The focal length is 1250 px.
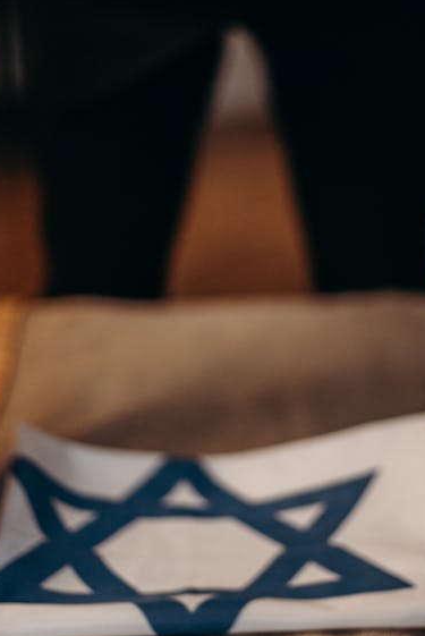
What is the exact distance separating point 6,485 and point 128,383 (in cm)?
19

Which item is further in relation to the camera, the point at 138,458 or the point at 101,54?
the point at 101,54

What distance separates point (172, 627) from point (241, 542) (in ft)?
0.33

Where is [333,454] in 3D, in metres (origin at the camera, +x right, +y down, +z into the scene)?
(0.09, 0.10, 0.92)

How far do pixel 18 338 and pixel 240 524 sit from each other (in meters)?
0.33

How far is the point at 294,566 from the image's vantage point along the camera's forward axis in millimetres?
810

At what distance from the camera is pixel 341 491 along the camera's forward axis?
2.89 feet

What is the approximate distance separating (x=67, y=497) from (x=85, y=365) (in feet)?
0.67

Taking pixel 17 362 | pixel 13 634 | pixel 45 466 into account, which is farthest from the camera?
pixel 17 362

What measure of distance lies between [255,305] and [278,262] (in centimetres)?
112

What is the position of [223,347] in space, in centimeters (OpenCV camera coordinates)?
(1, 3, 108)

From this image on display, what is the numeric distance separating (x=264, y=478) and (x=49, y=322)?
0.30 m

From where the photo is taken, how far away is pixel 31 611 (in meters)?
0.76

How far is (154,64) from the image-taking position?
113cm

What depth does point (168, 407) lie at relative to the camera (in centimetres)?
102

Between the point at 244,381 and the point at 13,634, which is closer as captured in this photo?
the point at 13,634

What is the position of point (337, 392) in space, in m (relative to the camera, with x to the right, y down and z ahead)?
(0.10, 0.06, 1.02)

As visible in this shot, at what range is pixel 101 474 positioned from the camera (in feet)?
2.98

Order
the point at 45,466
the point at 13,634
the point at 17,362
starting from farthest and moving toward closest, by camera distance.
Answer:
the point at 17,362
the point at 45,466
the point at 13,634

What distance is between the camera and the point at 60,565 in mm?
809

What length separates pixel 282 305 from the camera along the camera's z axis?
1.15m

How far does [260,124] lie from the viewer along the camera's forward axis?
2.86 m

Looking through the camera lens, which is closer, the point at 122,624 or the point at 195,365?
the point at 122,624
